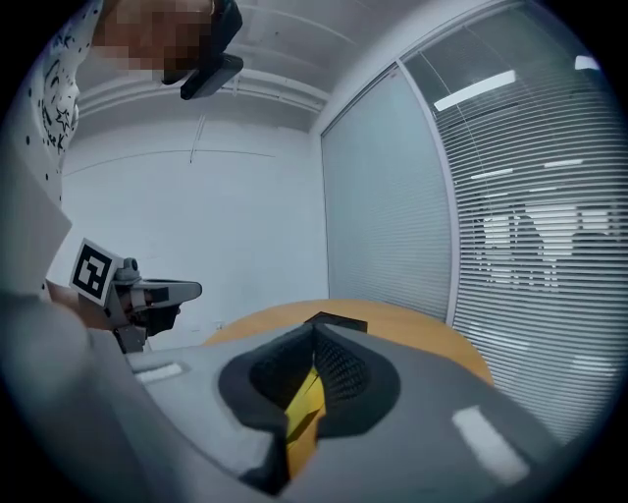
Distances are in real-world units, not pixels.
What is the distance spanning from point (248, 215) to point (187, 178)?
797 millimetres

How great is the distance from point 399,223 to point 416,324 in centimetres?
56.9

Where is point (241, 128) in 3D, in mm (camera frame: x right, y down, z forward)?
(-904, -1516, 1427)

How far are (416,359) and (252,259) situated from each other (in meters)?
1.58

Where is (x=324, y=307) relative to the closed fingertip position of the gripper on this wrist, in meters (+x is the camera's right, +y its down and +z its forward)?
(0.064, 0.288, 0.729)

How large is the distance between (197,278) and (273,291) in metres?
0.79

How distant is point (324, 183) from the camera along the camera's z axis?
61.25 inches

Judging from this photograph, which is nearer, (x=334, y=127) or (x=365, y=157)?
(x=365, y=157)

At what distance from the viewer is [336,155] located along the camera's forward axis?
133.8cm

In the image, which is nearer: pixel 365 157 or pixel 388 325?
pixel 388 325

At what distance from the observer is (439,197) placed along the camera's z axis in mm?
599

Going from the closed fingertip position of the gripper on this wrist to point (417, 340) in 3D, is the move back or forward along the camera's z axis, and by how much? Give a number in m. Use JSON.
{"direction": "forward", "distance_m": 0.334}

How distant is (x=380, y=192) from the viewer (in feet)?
3.06

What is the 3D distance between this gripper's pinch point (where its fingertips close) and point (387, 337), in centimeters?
56.9

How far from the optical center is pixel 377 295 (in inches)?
38.80

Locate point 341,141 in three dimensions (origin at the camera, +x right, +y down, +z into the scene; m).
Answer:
(0.266, -1.050, 1.243)

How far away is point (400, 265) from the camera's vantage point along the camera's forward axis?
82.4 cm

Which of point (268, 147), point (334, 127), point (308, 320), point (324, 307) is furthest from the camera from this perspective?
point (268, 147)

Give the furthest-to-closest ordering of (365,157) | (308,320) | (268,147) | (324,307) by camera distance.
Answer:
1. (268,147)
2. (365,157)
3. (324,307)
4. (308,320)

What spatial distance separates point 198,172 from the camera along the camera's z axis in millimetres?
1234

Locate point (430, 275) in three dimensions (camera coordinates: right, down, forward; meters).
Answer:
(0.611, 0.135, 0.661)

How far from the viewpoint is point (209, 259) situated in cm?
128.6

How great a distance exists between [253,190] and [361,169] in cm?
113.2

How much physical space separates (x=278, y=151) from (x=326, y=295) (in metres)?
1.81

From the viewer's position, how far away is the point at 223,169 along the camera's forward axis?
135.1cm

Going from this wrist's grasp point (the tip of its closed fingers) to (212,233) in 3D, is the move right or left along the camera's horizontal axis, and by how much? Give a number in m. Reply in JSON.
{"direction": "left", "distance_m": 1.012}

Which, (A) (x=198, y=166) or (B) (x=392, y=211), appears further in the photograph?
(A) (x=198, y=166)
